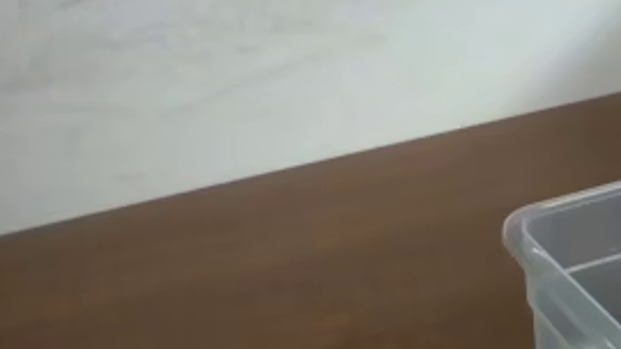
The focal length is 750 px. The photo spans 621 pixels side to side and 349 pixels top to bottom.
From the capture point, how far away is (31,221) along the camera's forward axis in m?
0.614

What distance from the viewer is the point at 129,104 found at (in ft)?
1.957

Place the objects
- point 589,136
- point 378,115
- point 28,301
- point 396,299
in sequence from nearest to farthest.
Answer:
point 396,299, point 28,301, point 589,136, point 378,115

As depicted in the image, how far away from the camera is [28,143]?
0.592m

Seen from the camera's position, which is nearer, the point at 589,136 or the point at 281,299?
the point at 281,299

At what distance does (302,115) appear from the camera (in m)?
0.625

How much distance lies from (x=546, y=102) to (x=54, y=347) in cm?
45.2

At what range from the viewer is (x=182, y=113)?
23.86 inches

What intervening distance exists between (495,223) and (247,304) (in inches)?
6.79

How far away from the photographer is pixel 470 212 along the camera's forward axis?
515mm

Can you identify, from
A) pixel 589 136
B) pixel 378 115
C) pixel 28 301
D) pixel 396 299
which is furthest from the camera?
pixel 378 115

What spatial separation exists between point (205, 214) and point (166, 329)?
0.149 meters

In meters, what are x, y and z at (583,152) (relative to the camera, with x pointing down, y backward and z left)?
(-0.016, -0.570, -0.207)

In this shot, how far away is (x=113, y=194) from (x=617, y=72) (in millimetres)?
445

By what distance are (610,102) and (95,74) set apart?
42.8cm

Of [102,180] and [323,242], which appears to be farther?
[102,180]

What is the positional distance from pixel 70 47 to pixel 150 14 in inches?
2.56

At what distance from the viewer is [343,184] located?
0.588m

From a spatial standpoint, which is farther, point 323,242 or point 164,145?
point 164,145

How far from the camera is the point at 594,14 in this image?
0.640m

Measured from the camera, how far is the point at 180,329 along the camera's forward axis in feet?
1.452

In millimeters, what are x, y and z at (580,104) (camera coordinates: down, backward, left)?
(-60, -656, -235)

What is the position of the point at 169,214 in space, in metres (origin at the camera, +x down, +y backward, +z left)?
(0.033, -0.592, 0.112)
